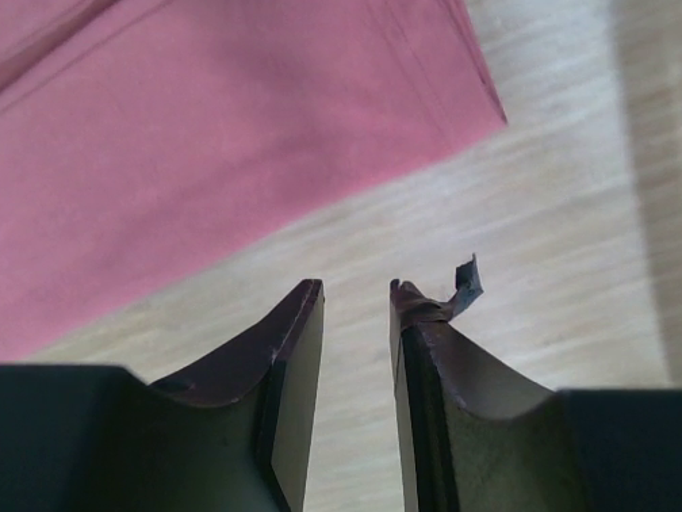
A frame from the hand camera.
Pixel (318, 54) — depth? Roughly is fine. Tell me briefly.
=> Estimated at 7 inches.
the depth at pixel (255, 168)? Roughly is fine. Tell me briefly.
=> That's 8 inches.
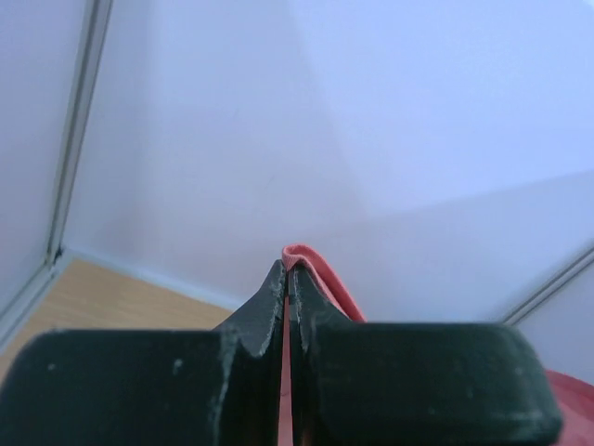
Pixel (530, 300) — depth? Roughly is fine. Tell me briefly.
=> Estimated at 39 inches.
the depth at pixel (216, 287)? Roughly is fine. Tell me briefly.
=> That's 38 inches.
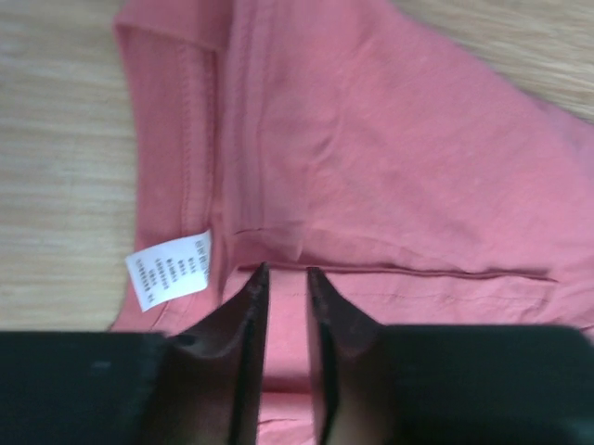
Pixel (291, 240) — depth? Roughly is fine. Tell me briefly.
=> Estimated at 6 inches.
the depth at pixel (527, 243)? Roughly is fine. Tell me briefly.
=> That's 8 inches.
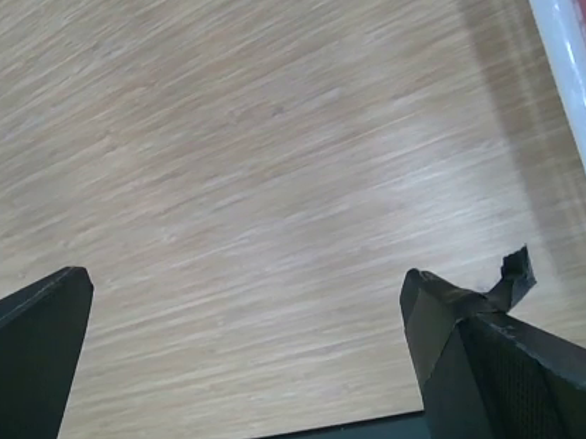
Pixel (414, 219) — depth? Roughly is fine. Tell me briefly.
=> Estimated at 15 inches.
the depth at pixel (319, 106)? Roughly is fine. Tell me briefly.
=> That's 15 inches.
